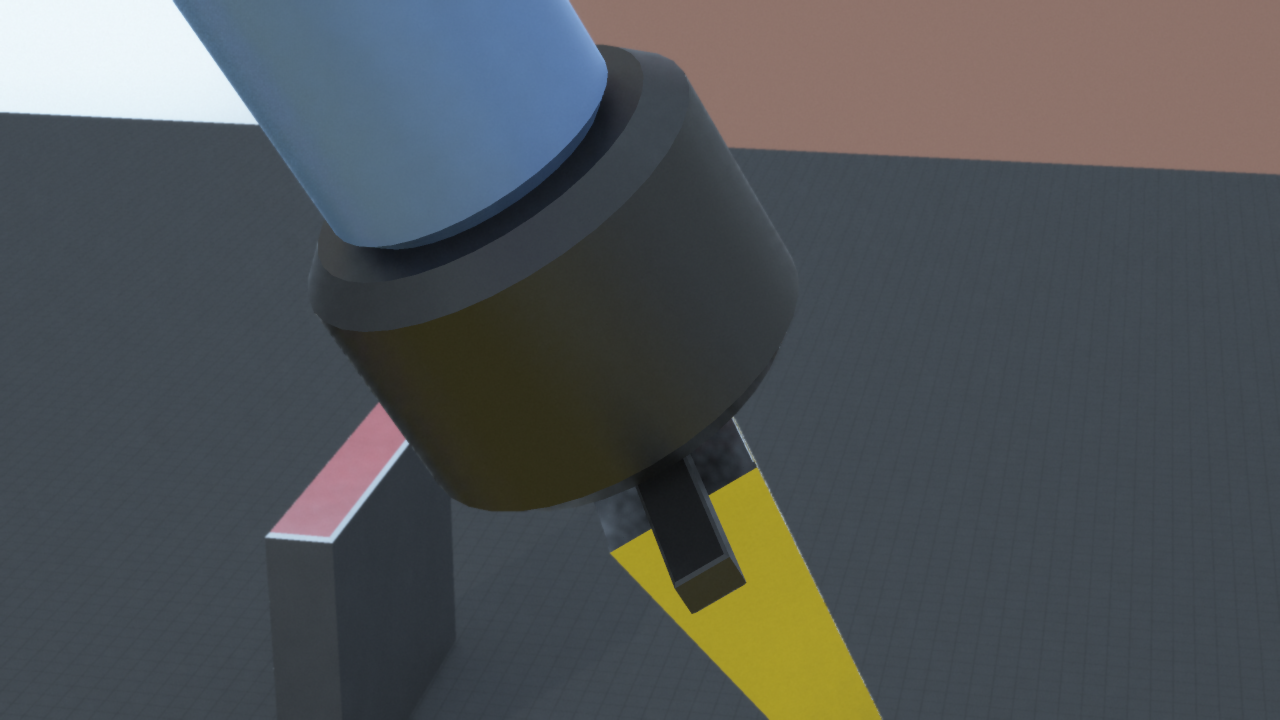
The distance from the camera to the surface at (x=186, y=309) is 4.0 metres.
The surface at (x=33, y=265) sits 4.2 metres from the camera.
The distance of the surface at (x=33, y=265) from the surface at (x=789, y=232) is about 1.3 metres.
